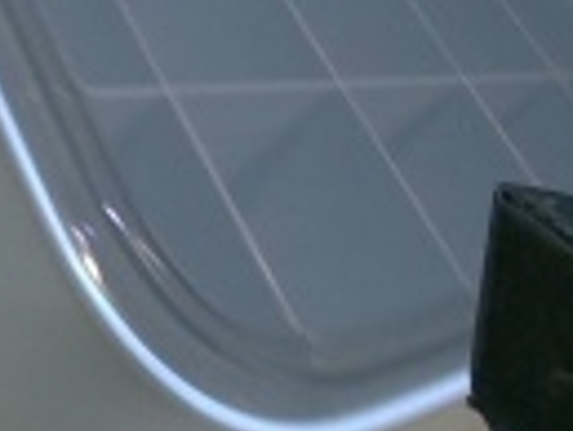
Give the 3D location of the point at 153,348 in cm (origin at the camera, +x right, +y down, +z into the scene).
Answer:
(-1.9, 1.9, 13.5)

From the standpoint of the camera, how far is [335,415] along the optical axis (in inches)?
5.94

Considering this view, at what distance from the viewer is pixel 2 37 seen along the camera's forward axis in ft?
0.484

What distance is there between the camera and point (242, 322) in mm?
144

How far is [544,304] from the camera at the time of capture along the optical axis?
9.4 centimetres

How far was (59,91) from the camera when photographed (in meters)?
0.145

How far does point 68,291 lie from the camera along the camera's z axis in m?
0.140

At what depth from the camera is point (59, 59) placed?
148 mm

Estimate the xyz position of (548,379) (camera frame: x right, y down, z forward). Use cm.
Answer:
(2.3, 1.5, 9.4)

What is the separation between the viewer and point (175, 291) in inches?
5.50

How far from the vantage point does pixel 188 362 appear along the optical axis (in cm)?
13.7

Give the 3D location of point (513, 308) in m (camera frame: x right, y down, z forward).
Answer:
(0.021, 0.009, 0.098)
